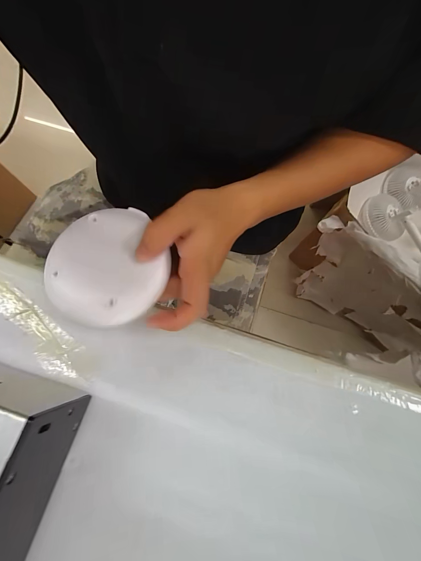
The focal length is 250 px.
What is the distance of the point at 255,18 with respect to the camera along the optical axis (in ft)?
0.765

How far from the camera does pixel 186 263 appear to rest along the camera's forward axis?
203 millimetres

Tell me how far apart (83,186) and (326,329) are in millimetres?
931

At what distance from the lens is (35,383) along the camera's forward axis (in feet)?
0.665

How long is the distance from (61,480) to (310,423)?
0.642 feet

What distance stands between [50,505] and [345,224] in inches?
28.83

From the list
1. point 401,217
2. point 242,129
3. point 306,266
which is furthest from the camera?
point 306,266

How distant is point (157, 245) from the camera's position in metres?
0.201

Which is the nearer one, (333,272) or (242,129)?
(242,129)

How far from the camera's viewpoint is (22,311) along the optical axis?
0.219 m

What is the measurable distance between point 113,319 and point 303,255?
2.827 feet

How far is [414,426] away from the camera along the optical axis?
206 millimetres

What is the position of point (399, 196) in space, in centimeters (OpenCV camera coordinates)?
(53.7, -23.8, 71.2)

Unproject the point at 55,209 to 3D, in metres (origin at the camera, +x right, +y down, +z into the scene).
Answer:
(-0.260, -0.118, 0.419)

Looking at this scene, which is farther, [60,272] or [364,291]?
[364,291]

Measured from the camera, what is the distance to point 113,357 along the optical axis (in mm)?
216

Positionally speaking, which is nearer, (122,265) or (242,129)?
(122,265)

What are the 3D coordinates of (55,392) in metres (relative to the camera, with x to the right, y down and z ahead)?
(-0.126, 0.091, 0.202)

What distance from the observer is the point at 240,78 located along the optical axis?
258 mm

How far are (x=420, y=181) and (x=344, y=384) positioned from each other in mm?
788

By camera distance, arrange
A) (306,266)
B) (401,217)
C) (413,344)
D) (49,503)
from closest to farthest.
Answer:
(49,503), (401,217), (413,344), (306,266)

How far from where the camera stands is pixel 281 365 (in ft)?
0.702

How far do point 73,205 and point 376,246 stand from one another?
0.660 metres
